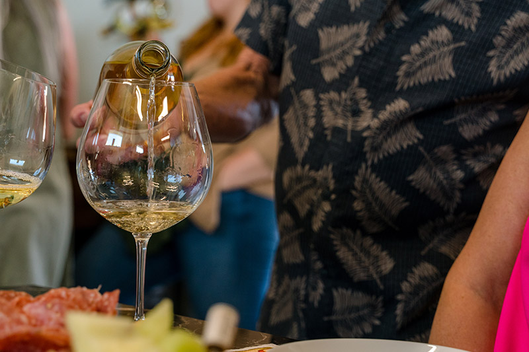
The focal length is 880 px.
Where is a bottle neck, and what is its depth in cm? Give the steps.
Location: (152, 59)
Edges: (139, 74), (164, 44)
Size in the image = sqrt((164 - 139)**2 + (74 - 44)**2) = 39 px
True size ~ 2.8 cm
Depth = focal length * true size / size in the image = 880 * 2.8 / 39 = 63.2 cm
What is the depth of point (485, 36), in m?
0.804
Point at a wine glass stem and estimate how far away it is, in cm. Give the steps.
Location: (140, 273)
Edges: (139, 319), (141, 234)
Size in the image = sqrt((141 - 139)**2 + (319 - 234)**2) = 85 px
True size ~ 5.8 cm
Depth = focal length * true size / size in the image = 880 * 5.8 / 85 = 60.0 cm
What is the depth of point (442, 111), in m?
0.817
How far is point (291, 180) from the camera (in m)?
0.891
